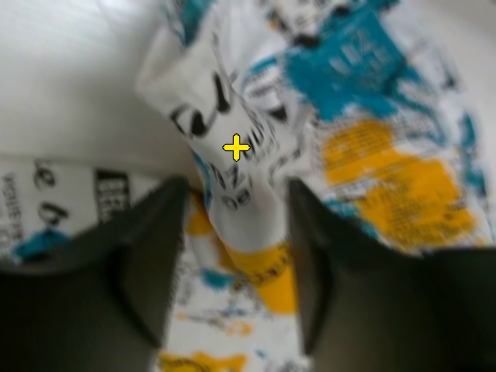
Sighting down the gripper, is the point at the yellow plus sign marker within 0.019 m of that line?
no
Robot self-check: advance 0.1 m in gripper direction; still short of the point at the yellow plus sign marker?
no
